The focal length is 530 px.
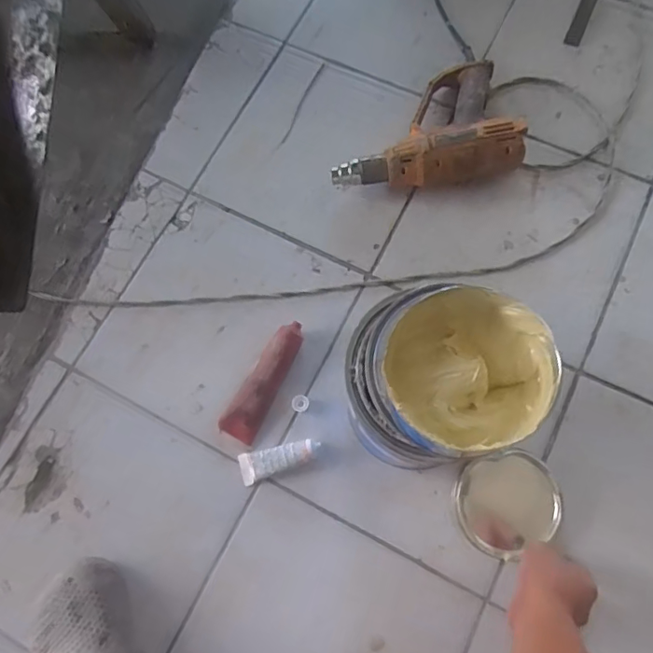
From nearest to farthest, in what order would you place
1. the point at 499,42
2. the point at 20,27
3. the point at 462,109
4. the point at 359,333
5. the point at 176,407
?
the point at 20,27 < the point at 359,333 < the point at 176,407 < the point at 462,109 < the point at 499,42

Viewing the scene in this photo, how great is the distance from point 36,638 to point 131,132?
2.311 ft

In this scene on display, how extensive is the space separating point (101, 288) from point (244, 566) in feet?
1.406

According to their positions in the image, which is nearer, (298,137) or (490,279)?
(490,279)

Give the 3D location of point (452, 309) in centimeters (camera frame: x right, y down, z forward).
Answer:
(10.6, -1.4, 44.3)

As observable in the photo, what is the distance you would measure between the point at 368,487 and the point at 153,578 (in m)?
0.281

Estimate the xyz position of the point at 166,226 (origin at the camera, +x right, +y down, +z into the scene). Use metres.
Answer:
(-0.238, -0.149, 0.788)

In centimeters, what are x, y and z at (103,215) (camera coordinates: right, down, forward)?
(-33.7, -16.8, 80.0)

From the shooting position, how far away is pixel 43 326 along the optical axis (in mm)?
747

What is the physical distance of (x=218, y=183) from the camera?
0.811 metres

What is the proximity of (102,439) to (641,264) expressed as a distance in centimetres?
76.9

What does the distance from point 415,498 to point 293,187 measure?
0.477m

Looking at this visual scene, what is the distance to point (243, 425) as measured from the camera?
0.676 m

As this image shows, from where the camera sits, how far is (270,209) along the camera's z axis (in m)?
0.789

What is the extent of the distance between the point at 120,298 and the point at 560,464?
631 millimetres

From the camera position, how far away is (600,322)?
71.0 centimetres

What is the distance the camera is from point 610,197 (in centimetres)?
76.4

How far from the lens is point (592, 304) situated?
71.7 centimetres

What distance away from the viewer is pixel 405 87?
85.3 cm

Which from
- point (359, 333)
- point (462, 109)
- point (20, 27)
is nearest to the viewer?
point (20, 27)

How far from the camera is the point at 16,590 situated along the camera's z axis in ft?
2.129

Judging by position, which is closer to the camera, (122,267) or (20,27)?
(20,27)

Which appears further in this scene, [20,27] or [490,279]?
[490,279]
